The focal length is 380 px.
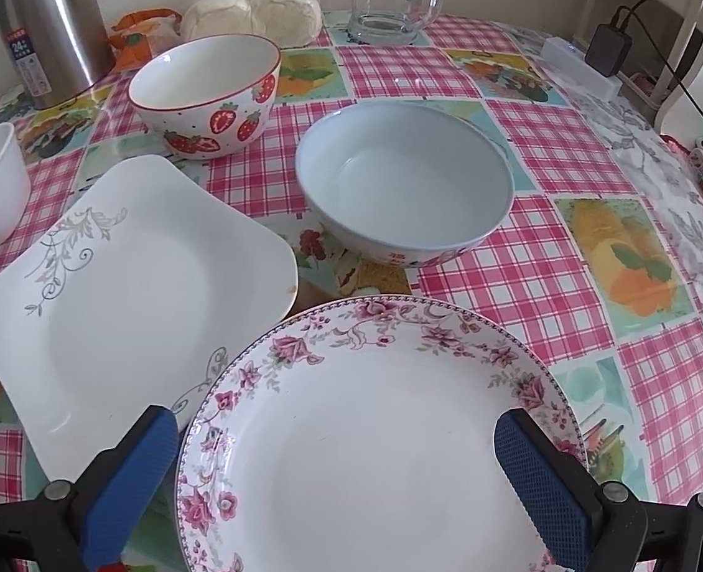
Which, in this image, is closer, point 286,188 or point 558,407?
point 558,407

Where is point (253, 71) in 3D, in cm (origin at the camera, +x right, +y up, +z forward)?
(-7.5, 16.9, 26.1)

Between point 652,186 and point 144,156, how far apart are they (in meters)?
0.451

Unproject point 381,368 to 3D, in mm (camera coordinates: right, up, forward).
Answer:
(14, -40, 181)

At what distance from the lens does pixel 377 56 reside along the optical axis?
0.351m

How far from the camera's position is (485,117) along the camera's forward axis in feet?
1.000

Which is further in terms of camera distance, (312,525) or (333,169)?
(333,169)

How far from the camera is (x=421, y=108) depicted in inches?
8.52

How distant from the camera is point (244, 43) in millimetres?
253

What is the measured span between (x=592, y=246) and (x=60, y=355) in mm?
358

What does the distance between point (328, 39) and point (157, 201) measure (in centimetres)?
29.8

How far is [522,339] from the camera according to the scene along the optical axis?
0.201 m

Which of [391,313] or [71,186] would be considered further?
[71,186]

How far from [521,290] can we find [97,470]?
0.225m

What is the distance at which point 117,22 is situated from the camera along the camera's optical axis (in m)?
0.379

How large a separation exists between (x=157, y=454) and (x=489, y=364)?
14.9cm

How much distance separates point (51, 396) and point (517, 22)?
0.758 m

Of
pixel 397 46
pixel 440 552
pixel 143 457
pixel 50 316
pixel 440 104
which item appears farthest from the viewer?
pixel 397 46

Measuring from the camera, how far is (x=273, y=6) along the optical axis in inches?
11.94

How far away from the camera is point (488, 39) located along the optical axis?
406 mm

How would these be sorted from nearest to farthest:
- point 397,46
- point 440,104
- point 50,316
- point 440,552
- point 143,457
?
point 143,457, point 440,552, point 50,316, point 440,104, point 397,46

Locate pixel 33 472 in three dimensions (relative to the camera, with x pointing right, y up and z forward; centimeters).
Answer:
(-17.6, -10.3, 13.9)

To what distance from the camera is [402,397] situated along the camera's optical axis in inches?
6.95
